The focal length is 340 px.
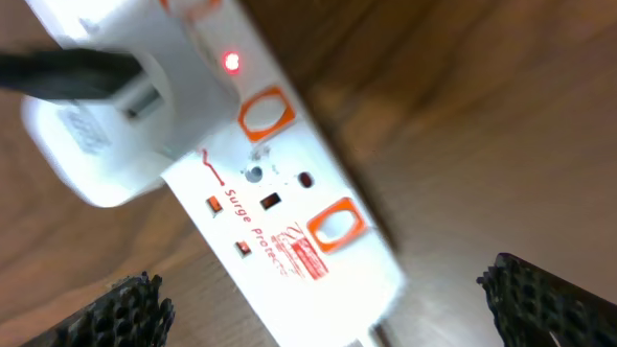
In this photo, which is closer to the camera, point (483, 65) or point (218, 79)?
point (218, 79)

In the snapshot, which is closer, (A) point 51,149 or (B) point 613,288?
(A) point 51,149

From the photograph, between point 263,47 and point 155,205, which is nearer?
point 263,47

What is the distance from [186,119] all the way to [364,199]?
0.089 metres

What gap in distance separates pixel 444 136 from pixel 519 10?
0.057 metres

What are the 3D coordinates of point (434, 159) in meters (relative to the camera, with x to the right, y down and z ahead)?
(0.057, -0.006, 0.152)

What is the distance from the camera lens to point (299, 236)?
0.140 meters

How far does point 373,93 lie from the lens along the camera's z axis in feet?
0.491

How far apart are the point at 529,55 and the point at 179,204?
17.4 centimetres

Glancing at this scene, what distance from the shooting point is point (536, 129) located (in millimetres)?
143

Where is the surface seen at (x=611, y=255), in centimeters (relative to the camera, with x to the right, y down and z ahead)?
(13.4, 3.6, 14.8)

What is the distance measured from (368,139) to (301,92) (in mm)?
37

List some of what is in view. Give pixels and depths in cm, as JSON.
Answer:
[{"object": "red light lit", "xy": [232, 61], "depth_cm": 13.4}, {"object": "white adapter", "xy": [94, 141], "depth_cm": 10.9}]

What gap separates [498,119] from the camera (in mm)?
144

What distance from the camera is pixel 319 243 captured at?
0.458 ft

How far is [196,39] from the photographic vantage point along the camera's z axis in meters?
0.110

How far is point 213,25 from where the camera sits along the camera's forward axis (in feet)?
0.433

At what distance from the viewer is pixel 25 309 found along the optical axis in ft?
0.668
